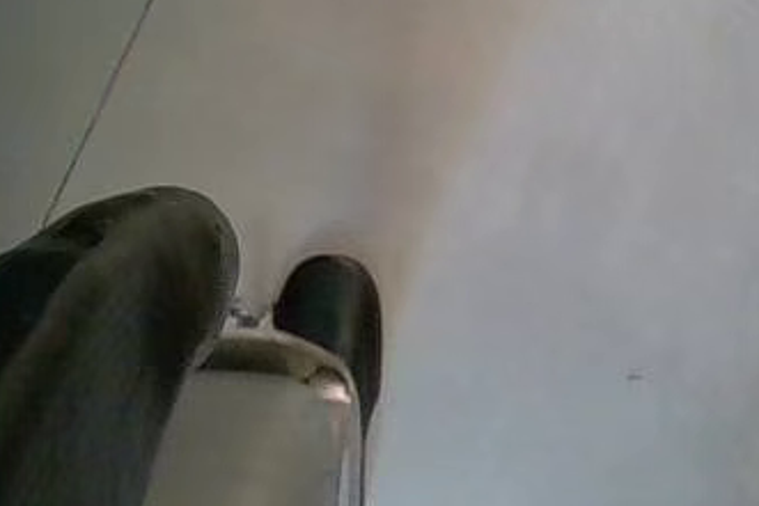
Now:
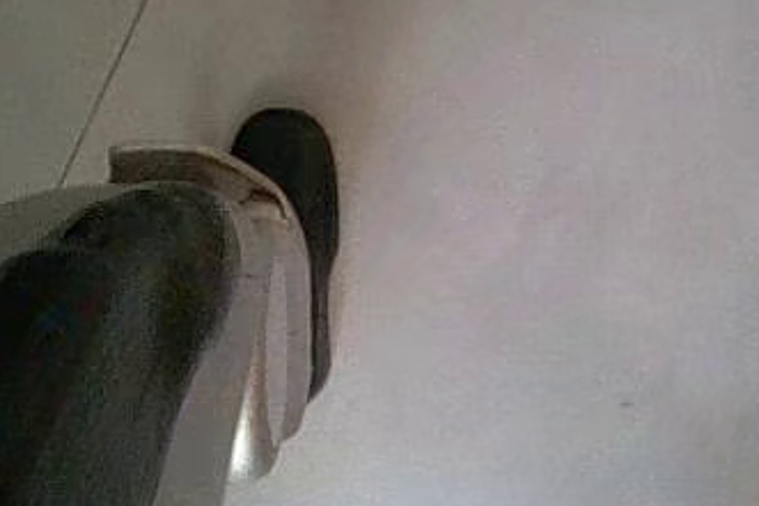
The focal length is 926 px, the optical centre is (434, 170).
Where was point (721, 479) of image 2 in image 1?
[738, 457]
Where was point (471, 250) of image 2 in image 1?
[474, 229]
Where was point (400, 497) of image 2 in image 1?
[414, 488]
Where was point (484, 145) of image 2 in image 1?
[483, 125]
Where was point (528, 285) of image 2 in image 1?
[532, 262]
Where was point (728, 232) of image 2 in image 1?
[724, 202]
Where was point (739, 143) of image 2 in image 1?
[728, 114]
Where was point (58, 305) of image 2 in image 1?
on the gripper
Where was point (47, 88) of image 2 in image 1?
[63, 84]
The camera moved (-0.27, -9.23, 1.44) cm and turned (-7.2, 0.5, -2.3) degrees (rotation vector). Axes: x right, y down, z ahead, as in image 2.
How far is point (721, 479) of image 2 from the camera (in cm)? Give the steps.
Same point in image 1: (738, 457)
Lens distortion: small
With the camera's turn undone = (738, 457) rotated by (7.2, -0.5, 2.3) degrees = (711, 344)
Disparity in y = 344 - 479 = -135 px
Pixels from centre = 344 - 170 = 174 px
Depth = (focal length * move down - pixels from centre * move ahead) / disparity = (926 * (-9.23) - 174 * 1.44) / (-135) = (-8546.98 - 250.56) / (-135) = -8797.54 / (-135) = 65.2 cm
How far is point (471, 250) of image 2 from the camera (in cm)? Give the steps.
Same point in image 1: (474, 229)
Lens distortion: small
With the camera's turn undone = (474, 229) rotated by (7.2, -0.5, 2.3) degrees = (466, 114)
Disparity in y = 114 - 250 = -136 px
Pixels from centre = 114 - 170 = -56 px
Depth = (focal length * move down - pixels from centre * move ahead) / disparity = (926 * (-9.23) - (-56) * 1.44) / (-136) = (-8546.98 - (-80.64)) / (-136) = -8466.34 / (-136) = 62.3 cm
